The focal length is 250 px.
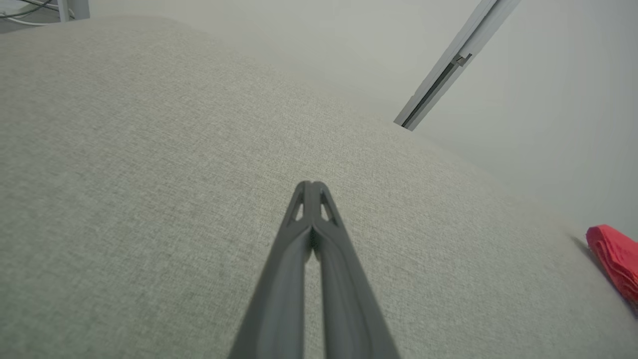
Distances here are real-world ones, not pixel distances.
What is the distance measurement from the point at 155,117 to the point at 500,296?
0.341 meters

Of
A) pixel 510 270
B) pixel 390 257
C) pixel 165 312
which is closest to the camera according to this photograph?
pixel 165 312

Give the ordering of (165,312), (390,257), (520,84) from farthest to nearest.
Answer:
(520,84) > (390,257) > (165,312)

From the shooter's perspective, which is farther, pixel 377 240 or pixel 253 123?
pixel 253 123

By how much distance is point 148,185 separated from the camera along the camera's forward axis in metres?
0.159

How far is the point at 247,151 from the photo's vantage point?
8.50 inches

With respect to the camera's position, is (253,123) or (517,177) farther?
(517,177)

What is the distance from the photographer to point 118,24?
0.315m

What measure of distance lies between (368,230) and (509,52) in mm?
682

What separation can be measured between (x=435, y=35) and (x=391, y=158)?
476 millimetres

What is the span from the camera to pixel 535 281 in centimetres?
25.1

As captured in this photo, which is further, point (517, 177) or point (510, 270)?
point (517, 177)

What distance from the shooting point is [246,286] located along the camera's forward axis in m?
0.140

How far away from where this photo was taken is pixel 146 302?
11.8 centimetres

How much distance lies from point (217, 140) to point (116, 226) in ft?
0.327

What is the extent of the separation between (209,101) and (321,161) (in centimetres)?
12.9

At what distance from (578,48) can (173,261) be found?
90.4 centimetres

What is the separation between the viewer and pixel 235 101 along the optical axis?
0.868 ft

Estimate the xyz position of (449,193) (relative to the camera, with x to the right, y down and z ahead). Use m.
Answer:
(0.164, 0.029, 0.307)

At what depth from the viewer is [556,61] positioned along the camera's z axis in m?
0.590

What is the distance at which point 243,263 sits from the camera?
0.149m

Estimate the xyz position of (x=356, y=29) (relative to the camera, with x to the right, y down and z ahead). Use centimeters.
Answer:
(9.5, -36.2, 62.3)

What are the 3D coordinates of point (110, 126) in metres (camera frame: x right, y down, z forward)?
(-0.157, -0.033, 0.179)
